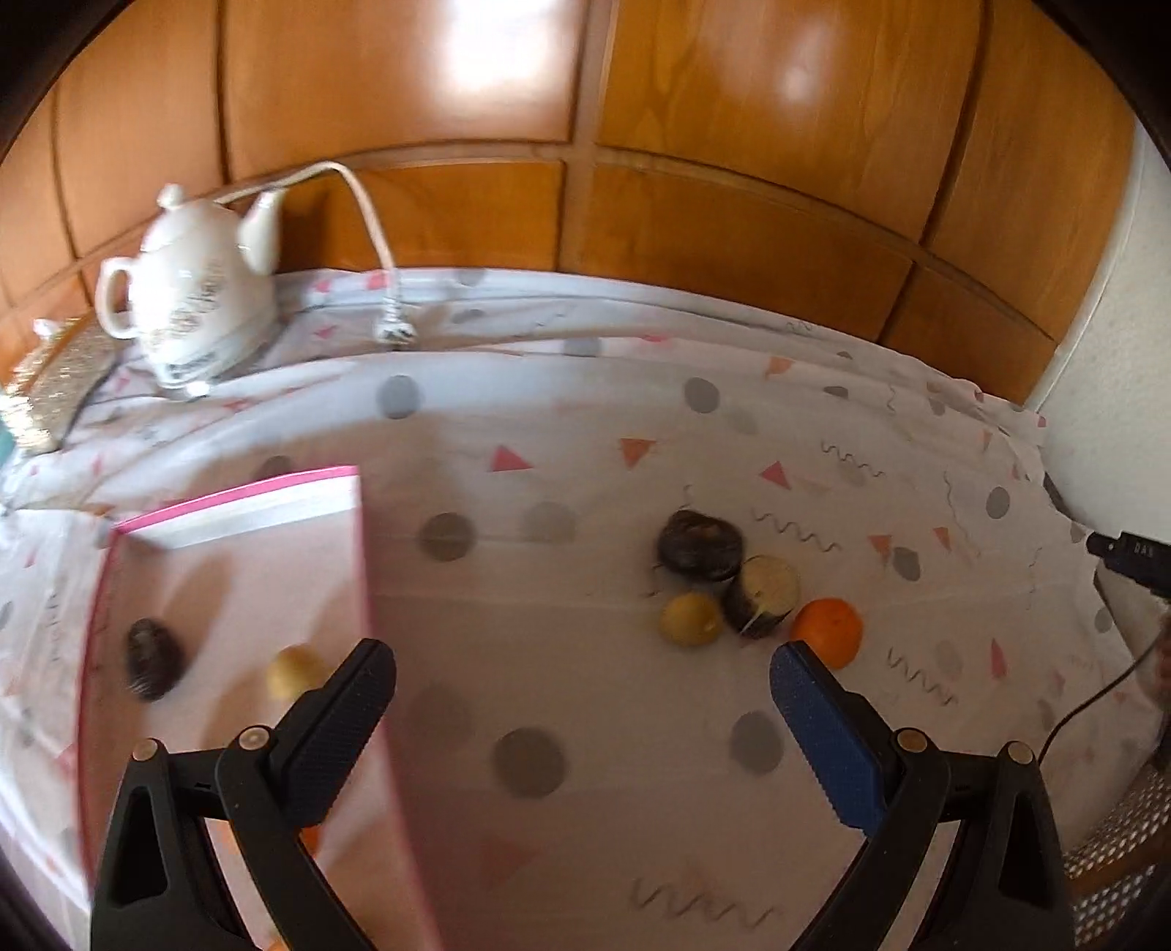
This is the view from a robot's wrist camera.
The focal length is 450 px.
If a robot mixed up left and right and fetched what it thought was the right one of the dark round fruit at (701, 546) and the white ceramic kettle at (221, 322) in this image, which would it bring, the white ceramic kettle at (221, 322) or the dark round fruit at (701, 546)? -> the white ceramic kettle
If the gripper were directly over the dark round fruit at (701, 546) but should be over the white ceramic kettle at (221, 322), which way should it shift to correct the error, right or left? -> left
